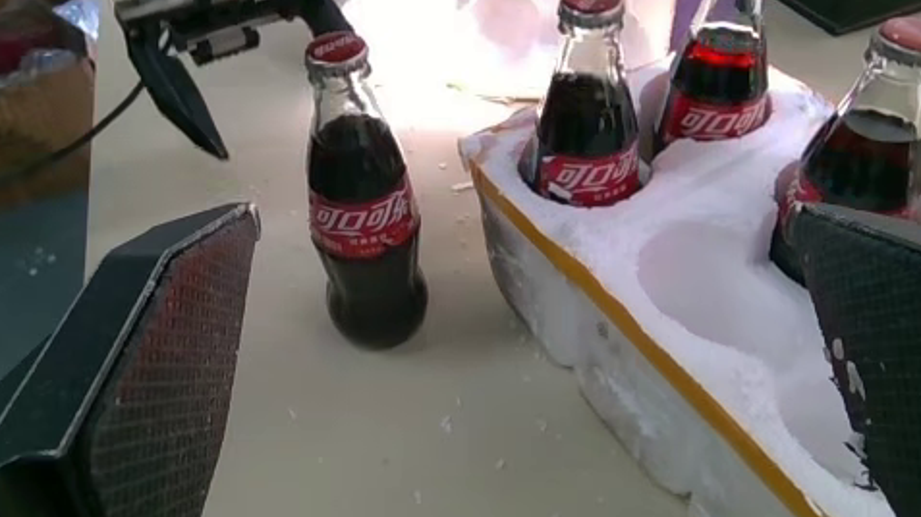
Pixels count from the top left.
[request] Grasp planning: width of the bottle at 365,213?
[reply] The width of the bottle at 365,213 is 47 mm.
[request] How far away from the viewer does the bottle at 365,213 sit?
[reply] From the lens, the bottle at 365,213 is about 355 mm away.
